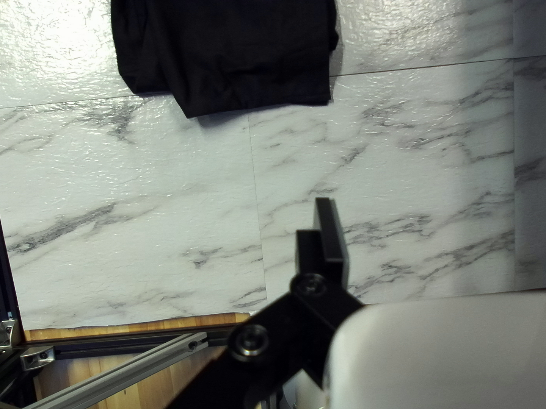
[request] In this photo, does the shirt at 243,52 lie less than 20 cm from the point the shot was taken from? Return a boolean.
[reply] False
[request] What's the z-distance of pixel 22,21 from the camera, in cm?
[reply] I'd say 44.5 cm.
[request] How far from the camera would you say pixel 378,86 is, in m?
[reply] Approximately 0.455 m.
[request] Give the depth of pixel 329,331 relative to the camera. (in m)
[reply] Pixel 329,331 sits about 0.093 m away.
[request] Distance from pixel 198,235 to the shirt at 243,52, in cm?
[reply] 21.6 cm or so.
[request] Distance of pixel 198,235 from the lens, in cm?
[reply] Close to 48.2 cm.
